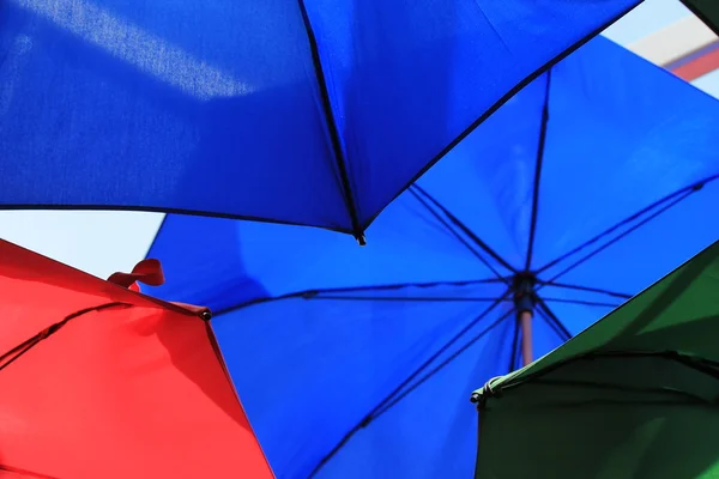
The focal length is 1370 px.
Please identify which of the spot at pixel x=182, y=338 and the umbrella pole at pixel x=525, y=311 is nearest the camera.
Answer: The spot at pixel x=182, y=338.
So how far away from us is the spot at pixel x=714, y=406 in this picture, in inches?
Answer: 48.9 in.
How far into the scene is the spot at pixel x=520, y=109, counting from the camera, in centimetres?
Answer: 163.6 cm.
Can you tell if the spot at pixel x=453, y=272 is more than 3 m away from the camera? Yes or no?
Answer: No.
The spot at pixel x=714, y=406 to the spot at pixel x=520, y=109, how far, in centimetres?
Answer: 51.6 cm.
